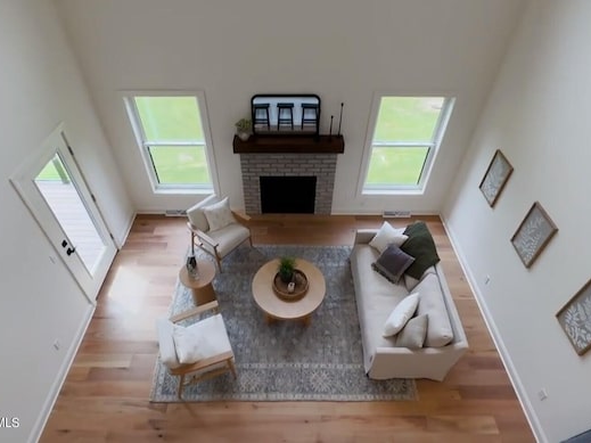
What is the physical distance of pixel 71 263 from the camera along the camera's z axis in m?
3.89

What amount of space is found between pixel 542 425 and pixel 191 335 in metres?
3.54

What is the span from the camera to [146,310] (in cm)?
443

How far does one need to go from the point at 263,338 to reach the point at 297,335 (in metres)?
0.41

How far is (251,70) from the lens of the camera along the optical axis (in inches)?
164

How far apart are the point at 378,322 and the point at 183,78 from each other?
3643 mm

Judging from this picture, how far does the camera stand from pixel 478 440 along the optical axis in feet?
11.7

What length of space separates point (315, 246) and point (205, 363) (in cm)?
248

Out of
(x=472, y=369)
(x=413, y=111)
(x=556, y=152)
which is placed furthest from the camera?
(x=413, y=111)

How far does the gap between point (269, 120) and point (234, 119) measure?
1.61 ft

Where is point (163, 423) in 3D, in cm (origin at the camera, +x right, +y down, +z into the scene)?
(-134, 205, 352)

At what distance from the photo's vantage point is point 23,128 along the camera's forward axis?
3.14 m

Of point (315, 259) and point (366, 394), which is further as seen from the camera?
point (315, 259)

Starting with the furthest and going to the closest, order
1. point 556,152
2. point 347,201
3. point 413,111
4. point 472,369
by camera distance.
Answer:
1. point 347,201
2. point 413,111
3. point 472,369
4. point 556,152

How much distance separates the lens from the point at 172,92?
431 centimetres

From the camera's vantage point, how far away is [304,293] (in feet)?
13.5

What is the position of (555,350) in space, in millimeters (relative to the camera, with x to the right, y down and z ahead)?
(2388, 1188, 3393)

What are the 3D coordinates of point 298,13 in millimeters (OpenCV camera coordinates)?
(32, -2229, 3785)

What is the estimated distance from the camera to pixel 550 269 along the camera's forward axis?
3470mm

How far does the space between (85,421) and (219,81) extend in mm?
4012

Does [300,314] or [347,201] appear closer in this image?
[300,314]

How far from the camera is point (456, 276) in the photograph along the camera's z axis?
16.6 ft

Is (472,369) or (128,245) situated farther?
(128,245)
